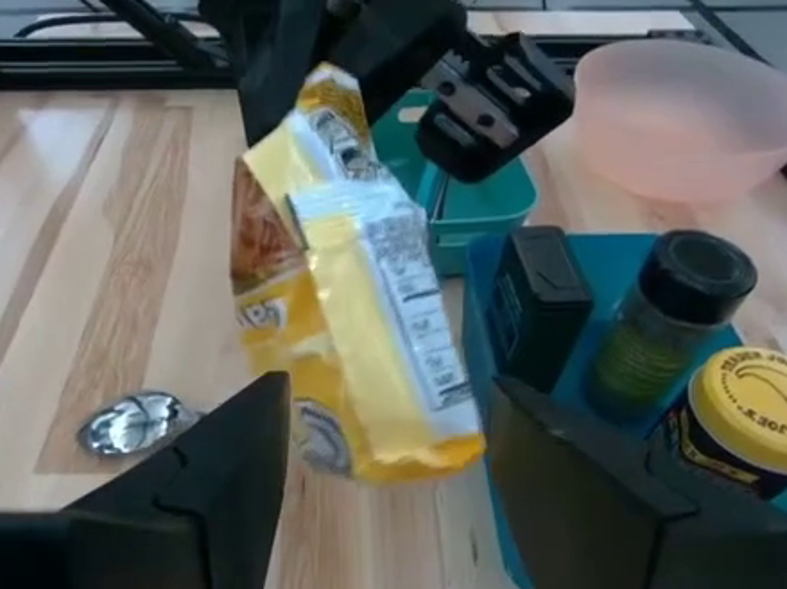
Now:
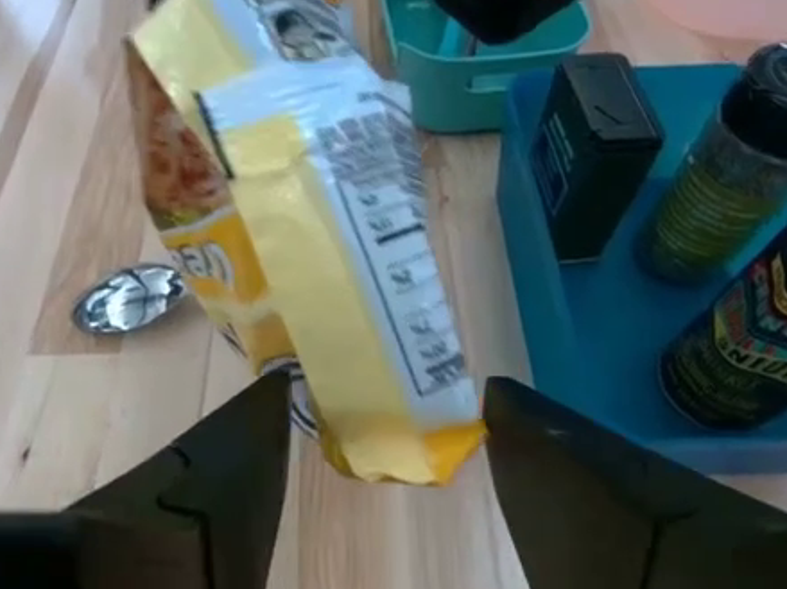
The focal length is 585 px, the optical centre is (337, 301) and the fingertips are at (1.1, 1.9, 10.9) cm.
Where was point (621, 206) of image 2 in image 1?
[563, 355]
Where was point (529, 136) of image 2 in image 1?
[486, 288]
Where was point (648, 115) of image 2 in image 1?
[580, 281]
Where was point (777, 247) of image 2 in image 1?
[682, 401]
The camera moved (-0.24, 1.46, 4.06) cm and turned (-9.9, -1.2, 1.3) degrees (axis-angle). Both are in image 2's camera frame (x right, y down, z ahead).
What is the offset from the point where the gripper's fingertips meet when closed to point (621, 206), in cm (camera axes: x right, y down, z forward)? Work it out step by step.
In image 1: (563, 355)
Lens distortion: small
Corrected for the turn = (563, 355) rotated by (9.9, 1.2, -1.3) degrees = (577, 248)
Disparity in x = 577 - 621 = -44 px
Pixels from centre = 577 - 337 = 240 px
Depth = (focal length · move right - pixels from centre · move ahead) / disparity = (585 · (-0.24) - 240 · 4.06) / (-44) = (-140.4 - 974.4) / (-44) = -1114.8 / (-44) = 25.3 cm
Right of the camera = (x - centre x) · depth / focal length = (621 - 337) · 25.3 / 585 = 12.3 cm
Down from the camera = (y - centre y) · depth / focal length = (206 - 301) · 25.3 / 585 = -4.1 cm
Offset = (right, down, depth) - fingertips = (12.3, -4.1, 25.3) - (1.1, 1.9, 10.9) = (11.2, -6.0, 14.4) cm
Would the fingertips close on that exact spot? no
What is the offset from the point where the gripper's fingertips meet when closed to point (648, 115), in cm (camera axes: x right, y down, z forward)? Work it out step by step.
In image 1: (580, 281)
Lens distortion: small
Corrected for the turn = (580, 281) rotated by (9.9, 1.2, -1.3) degrees = (598, 172)
Disparity in y = 172 - 115 = 57 px
Pixels from centre = 172 - 301 = -129 px
Depth = (focal length · move down - pixels from centre · move ahead) / disparity = (585 · 1.46 - (-129) · 4.06) / 57 = (854.1 - (-523.74)) / 57 = 1377.84 / 57 = 24.2 cm
Right of the camera ≈ 13.0 cm
Down from the camera ≈ -7.8 cm
Offset = (right, down, depth) - fingertips = (13.0, -7.8, 24.2) - (1.1, 1.9, 10.9) = (11.9, -9.7, 13.3) cm
Would the fingertips close on that exact spot? no
